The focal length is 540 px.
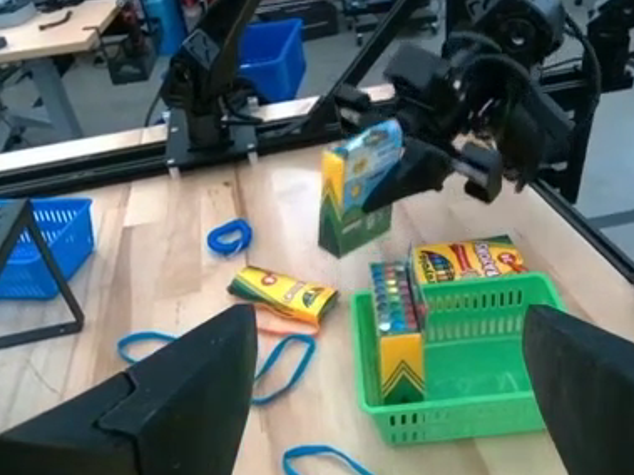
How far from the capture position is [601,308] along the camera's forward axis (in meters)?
0.448

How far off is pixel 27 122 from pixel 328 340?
2978 millimetres

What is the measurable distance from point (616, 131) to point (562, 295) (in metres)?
2.313

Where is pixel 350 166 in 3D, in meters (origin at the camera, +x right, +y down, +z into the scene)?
(0.027, -0.056, 0.430)

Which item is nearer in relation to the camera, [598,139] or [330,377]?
[330,377]

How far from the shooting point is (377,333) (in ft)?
1.111

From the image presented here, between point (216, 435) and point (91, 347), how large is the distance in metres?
0.458

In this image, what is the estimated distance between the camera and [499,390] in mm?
394

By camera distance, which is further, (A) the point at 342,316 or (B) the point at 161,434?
(A) the point at 342,316

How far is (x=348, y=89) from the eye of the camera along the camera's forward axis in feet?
1.697

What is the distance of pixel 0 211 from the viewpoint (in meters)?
0.425

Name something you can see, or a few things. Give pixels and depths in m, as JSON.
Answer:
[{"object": "crayon box", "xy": [355, 186], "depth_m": 0.447}]

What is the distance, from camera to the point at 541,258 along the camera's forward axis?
0.511 m

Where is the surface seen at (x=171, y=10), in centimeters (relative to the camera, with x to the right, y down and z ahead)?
(-86.5, -135.3, 327.1)

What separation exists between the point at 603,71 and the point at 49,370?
83.4 cm

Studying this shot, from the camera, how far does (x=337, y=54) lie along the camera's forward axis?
11.820ft

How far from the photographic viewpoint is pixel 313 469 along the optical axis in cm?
36.7

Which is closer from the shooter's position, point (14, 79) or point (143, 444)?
point (143, 444)
